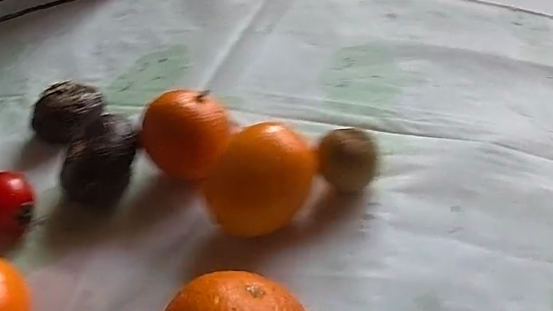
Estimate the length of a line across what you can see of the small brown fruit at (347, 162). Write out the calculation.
Actual span ~ 2.5 cm
Opposite edges: (347, 128), (347, 192)
Apparent span = 192 - 128 = 64 px
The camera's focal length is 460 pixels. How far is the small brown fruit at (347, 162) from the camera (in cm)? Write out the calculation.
Distance = focal length * actual span / apparent span = 460 * 2.5 / 64 = 18.0 cm
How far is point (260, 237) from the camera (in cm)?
17.2
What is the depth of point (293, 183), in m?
0.157
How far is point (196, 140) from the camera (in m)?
0.178
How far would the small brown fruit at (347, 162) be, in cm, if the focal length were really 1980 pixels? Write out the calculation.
Distance = focal length * actual span / apparent span = 1980 * 2.5 / 64 = 77.3 cm
